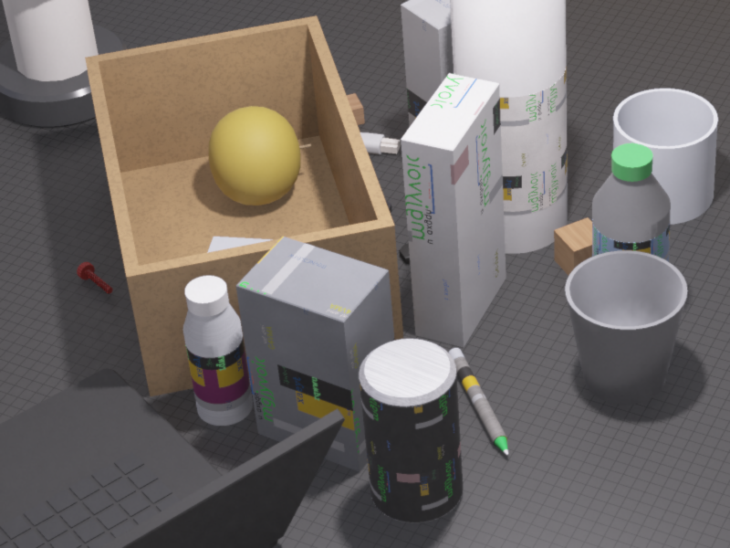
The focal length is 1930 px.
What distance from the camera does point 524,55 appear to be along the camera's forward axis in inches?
57.37

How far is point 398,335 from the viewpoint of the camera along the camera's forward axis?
1.496m

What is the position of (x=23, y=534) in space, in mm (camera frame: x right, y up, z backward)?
(-241, -184, -1364)

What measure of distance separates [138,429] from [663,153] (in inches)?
18.62

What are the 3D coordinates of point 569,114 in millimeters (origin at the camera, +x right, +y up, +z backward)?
(182, 142, -1723)

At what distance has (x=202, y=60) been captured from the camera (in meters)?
1.646

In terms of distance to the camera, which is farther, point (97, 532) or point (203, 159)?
point (203, 159)

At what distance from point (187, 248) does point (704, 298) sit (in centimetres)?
42.7

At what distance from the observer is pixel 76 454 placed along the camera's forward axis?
142.1 centimetres

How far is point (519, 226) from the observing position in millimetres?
1562

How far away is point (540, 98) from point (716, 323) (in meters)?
0.222

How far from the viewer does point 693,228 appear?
1.588 meters

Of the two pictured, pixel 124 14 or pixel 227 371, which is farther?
pixel 124 14

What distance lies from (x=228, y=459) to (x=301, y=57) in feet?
1.335

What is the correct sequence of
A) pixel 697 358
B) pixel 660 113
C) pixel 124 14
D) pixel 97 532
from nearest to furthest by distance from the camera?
pixel 97 532, pixel 697 358, pixel 660 113, pixel 124 14

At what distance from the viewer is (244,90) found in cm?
167.4

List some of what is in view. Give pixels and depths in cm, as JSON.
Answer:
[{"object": "box", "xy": [312, 340], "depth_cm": 133.9}, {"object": "can", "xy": [411, 430], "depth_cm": 129.7}]

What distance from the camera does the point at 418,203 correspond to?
4.664 feet
